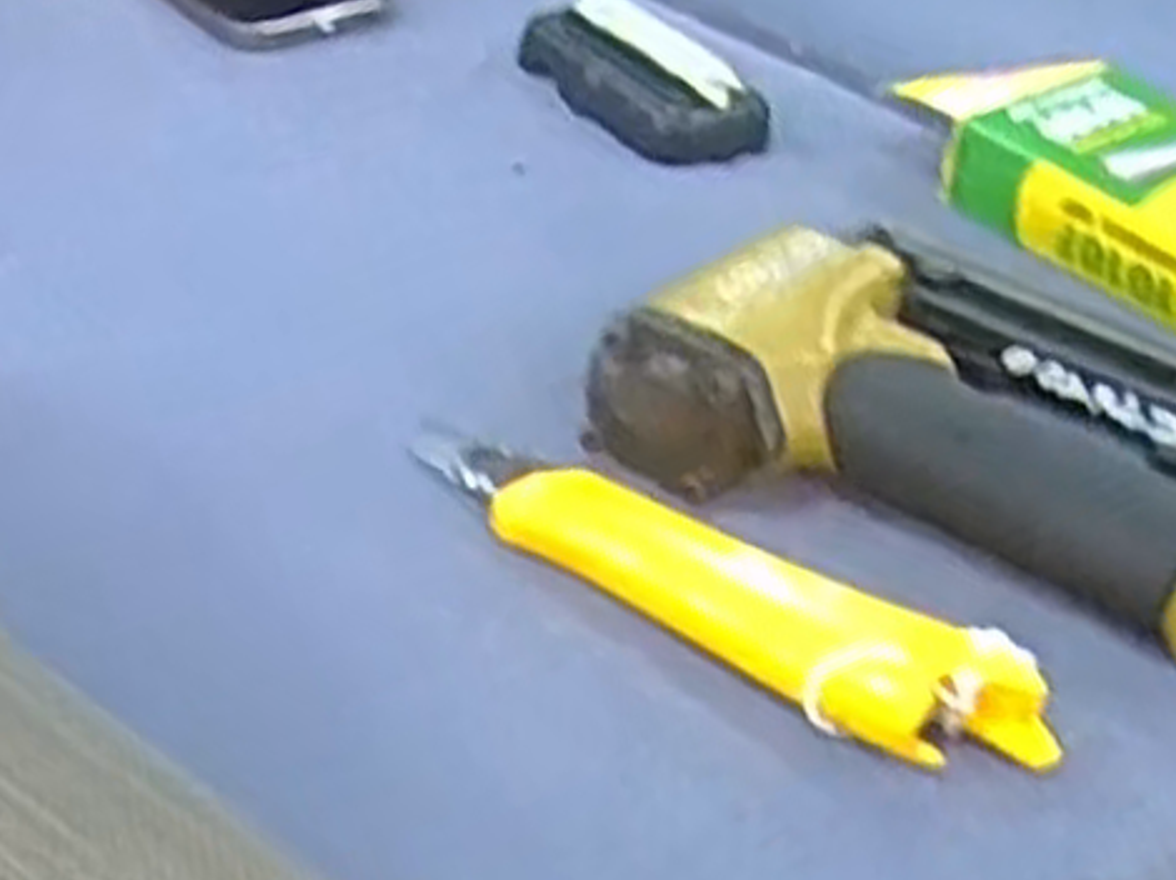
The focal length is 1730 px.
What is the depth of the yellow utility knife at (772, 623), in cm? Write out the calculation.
Edge pixels: (410, 452), (1047, 706)
Real size across the view ≈ 16.2 cm
Apparent size = √((1047 - 410)² + (706 - 452)²) = 686 px
Depth = focal length × real size / apparent size = 1730 × 16.2 / 686 = 40.9 cm
